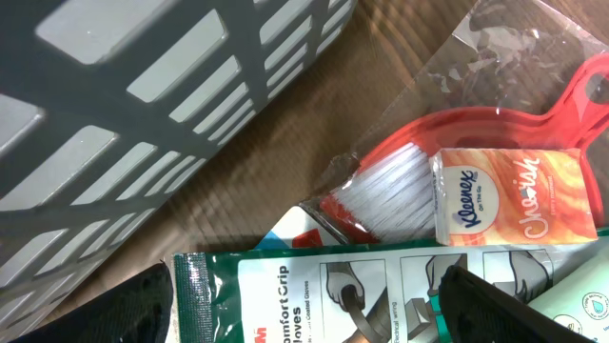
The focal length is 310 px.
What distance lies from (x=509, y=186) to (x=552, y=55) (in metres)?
0.117

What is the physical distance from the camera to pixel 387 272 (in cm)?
18.7

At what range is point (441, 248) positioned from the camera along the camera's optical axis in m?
0.187

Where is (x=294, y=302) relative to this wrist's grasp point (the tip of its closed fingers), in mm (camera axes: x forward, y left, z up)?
(91, 7, -45)

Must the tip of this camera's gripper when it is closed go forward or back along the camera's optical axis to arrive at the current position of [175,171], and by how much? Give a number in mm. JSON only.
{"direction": "forward", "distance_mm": 45}

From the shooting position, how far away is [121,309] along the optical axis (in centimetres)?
7.0

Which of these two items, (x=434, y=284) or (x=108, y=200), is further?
(x=434, y=284)

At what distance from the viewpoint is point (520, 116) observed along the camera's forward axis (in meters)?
0.205

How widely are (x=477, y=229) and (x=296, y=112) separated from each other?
0.443 feet

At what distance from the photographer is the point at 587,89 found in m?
0.204

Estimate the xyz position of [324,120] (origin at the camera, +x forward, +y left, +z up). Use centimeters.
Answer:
(22.0, -1.2, 3.6)

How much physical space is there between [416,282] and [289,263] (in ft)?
0.253

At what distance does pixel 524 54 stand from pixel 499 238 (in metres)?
0.137

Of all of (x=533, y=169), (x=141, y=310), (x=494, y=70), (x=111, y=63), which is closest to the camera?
(x=111, y=63)

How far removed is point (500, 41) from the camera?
0.216m

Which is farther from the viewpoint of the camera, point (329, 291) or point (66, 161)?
point (329, 291)

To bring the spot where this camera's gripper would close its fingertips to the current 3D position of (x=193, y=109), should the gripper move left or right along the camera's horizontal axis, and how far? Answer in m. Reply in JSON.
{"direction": "left", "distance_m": 0.036}

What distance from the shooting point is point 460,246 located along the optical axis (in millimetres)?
168

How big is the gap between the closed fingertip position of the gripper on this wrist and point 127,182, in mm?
68

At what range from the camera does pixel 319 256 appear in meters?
0.189

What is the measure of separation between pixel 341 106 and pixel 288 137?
0.143 ft

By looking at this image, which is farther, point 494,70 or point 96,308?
point 494,70

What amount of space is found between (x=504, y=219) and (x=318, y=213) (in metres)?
0.108

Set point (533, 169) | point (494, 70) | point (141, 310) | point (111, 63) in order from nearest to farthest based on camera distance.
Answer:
point (111, 63)
point (141, 310)
point (533, 169)
point (494, 70)

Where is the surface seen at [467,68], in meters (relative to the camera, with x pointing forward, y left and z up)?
(0.214, -0.112, 0.072)

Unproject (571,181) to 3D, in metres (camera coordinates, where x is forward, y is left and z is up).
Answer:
(0.165, -0.142, -0.005)

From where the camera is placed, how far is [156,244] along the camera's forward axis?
21.1 cm
